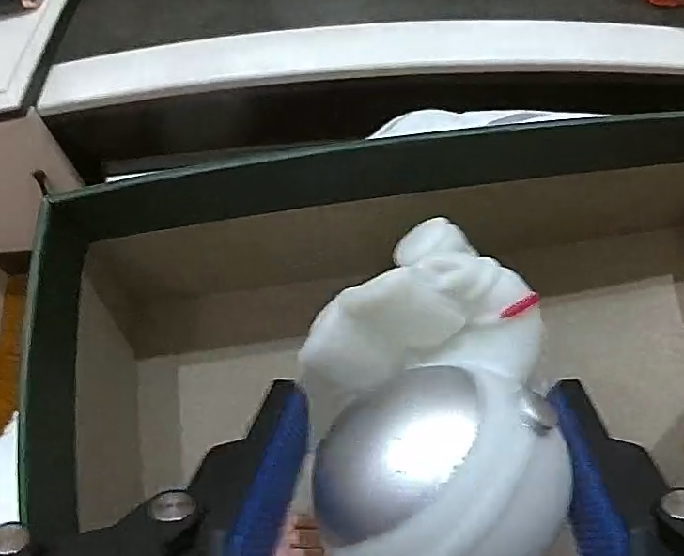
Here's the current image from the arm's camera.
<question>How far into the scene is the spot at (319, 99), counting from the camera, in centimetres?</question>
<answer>66.3 cm</answer>
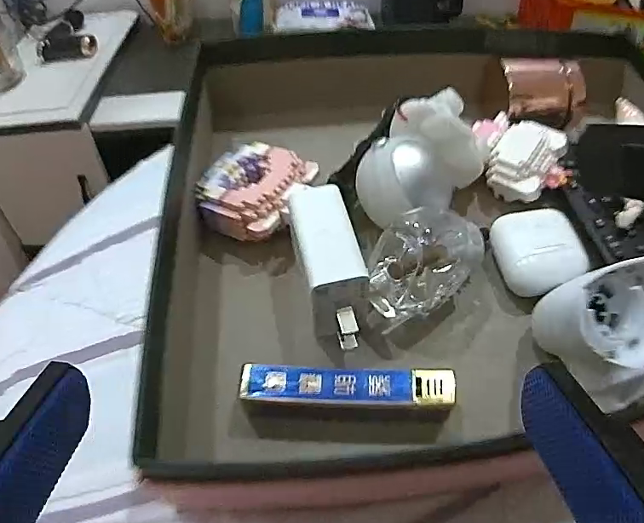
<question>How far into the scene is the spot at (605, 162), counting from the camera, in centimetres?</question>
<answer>12.0 cm</answer>
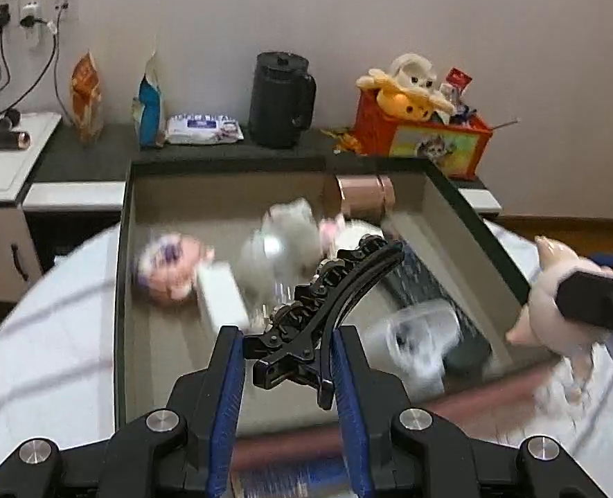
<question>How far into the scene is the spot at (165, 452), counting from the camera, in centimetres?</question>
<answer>7.3 cm</answer>
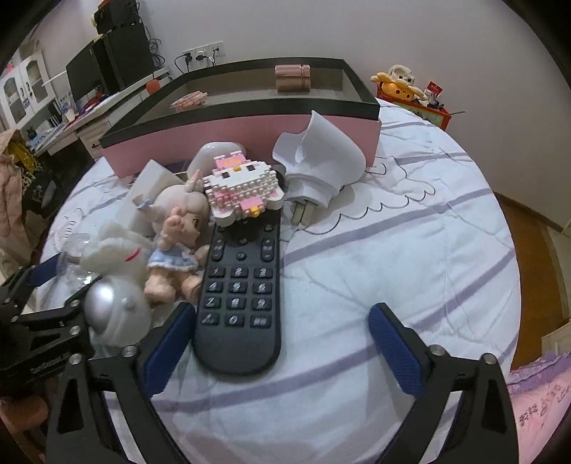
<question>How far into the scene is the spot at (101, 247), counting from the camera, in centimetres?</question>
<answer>9.2 cm</answer>
